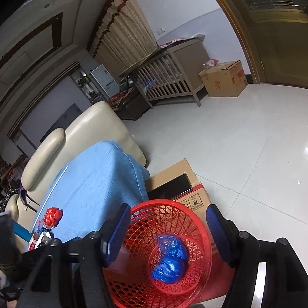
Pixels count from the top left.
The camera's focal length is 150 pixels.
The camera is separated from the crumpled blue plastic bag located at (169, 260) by 0.232 meters.
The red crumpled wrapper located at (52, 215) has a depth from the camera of 0.367 meters.
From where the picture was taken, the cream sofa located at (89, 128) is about 0.897 meters away.
